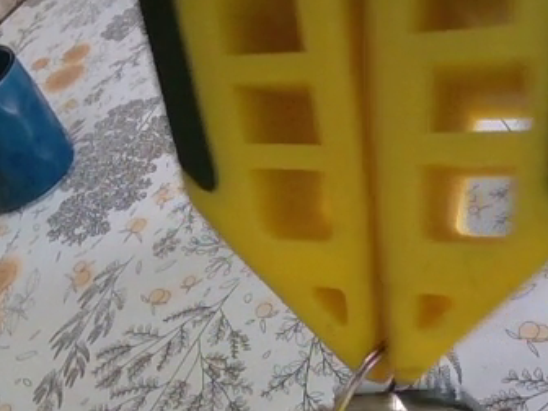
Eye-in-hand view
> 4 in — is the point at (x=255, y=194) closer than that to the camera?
yes
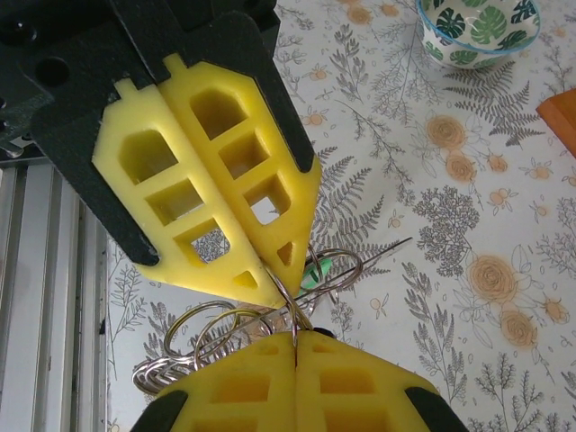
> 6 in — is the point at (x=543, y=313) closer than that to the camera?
no
